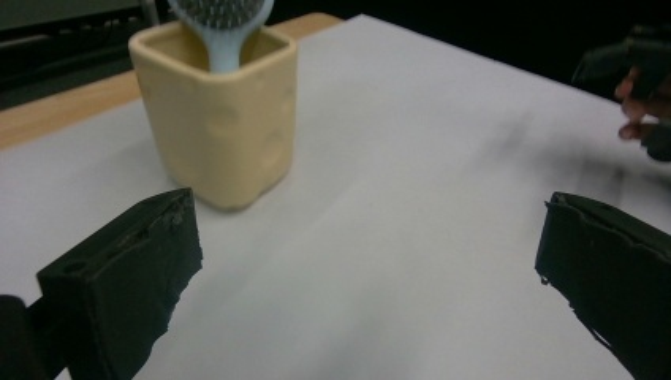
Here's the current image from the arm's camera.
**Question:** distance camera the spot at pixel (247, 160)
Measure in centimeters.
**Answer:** About 23.0 centimeters.

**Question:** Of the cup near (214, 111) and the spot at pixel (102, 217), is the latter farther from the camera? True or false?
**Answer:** True.

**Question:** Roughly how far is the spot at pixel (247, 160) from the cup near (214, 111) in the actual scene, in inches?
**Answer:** About 1.7 inches.

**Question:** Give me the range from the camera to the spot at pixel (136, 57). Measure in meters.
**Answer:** About 0.201 meters.

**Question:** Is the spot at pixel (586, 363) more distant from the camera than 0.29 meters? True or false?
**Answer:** False.

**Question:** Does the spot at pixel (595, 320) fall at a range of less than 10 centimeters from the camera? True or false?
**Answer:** True.

